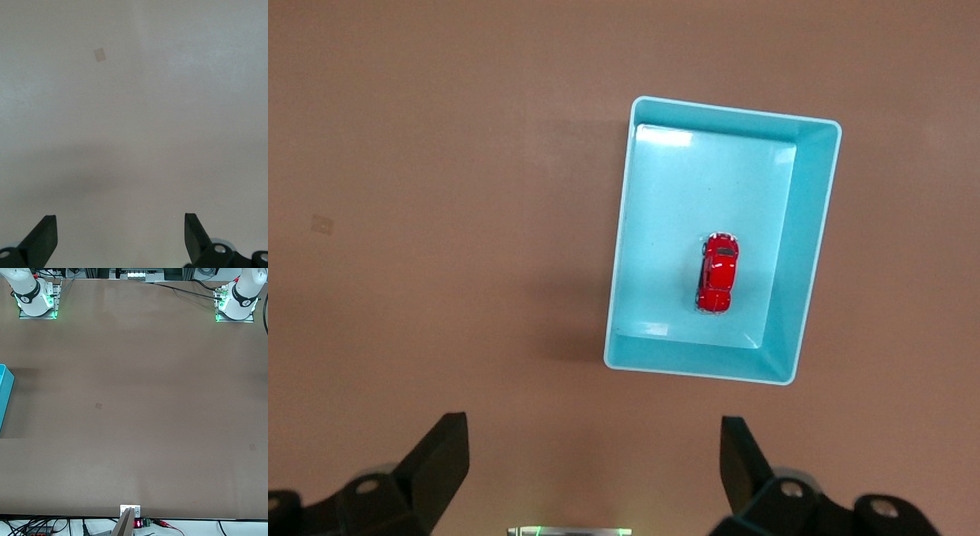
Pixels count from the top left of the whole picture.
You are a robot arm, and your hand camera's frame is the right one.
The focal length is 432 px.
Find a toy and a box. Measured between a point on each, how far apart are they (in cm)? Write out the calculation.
Toy: at (719, 273), depth ≈ 57.5 cm
Box: at (803, 258), depth ≈ 53.3 cm
Gap in the image plane ≈ 9.8 cm
Depth gap = 57.5 − 53.3 = 4.2 cm
Distance = √(gap in the image plane² + depth gap²) = √(9.8² + 4.2²) = 10.7 cm
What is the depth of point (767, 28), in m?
0.562
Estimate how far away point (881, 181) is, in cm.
59.6
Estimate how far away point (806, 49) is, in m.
0.567
